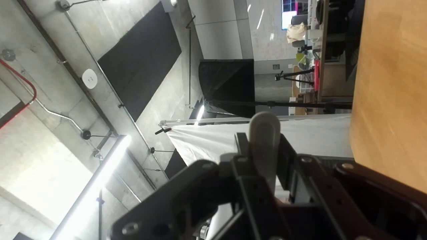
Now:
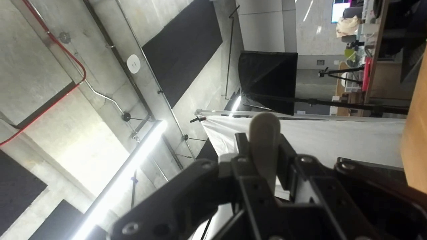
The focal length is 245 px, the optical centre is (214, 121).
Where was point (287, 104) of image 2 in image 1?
[248, 108]
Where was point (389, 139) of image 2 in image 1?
[341, 133]
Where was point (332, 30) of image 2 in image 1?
[283, 36]
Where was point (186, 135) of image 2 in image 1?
[152, 148]
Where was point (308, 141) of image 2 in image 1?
hidden
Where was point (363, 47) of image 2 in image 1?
[311, 51]
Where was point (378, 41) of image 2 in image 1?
[323, 45]
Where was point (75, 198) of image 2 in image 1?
[33, 229]
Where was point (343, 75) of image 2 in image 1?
[297, 77]
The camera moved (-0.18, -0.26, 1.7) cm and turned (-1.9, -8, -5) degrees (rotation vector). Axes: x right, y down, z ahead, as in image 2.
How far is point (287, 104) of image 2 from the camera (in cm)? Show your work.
Same point in image 1: (248, 108)
Lens distortion: small
Without the rotation = (248, 108) rotated by (1.9, 8, 5) degrees = (285, 104)
Shift in x = 285 - 287 = -2 px, too small to triangulate
Estimated depth ≈ 145.0 cm
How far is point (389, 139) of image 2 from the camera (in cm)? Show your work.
Same point in image 1: (341, 133)
Lens distortion: small
Without the rotation = (341, 133) rotated by (1.9, 8, 5) degrees = (386, 139)
Shift in x = 386 - 389 = -3 px, too small to triangulate
Estimated depth ≈ 172.6 cm
